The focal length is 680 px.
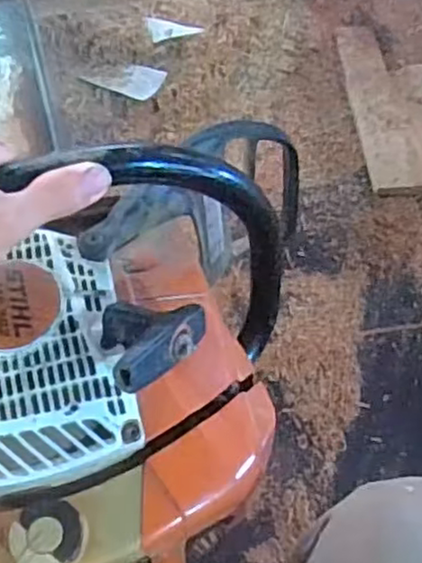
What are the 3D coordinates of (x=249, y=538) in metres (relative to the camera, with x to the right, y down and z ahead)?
(0.046, 0.306, 0.795)

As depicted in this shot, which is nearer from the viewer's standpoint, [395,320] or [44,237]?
[44,237]

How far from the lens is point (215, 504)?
42.0cm

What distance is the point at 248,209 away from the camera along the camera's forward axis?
1.551 ft

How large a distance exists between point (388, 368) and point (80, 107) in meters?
0.63

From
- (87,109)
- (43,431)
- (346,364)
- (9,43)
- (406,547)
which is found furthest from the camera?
(87,109)

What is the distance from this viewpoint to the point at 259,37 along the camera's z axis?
1197 mm

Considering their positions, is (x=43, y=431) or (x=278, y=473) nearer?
(x=43, y=431)

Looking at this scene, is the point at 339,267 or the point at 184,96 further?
the point at 184,96

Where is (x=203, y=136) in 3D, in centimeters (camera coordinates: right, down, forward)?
(-0.5, -10.9, 52.4)

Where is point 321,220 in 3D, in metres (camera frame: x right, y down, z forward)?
(0.167, -0.091, 1.024)

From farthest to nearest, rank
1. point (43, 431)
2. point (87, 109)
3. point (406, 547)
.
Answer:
point (87, 109) > point (43, 431) > point (406, 547)

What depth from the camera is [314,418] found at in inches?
34.14

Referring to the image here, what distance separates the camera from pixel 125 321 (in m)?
0.42

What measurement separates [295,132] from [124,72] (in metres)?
0.29

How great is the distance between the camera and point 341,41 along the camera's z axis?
1164mm

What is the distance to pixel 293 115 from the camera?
43.87 inches

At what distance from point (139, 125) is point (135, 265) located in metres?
0.65

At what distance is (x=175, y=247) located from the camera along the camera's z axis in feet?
1.67

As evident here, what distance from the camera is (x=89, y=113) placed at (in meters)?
1.11

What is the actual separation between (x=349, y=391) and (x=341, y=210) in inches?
11.36

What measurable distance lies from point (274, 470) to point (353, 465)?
10.0 centimetres

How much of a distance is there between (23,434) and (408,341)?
25.88 inches
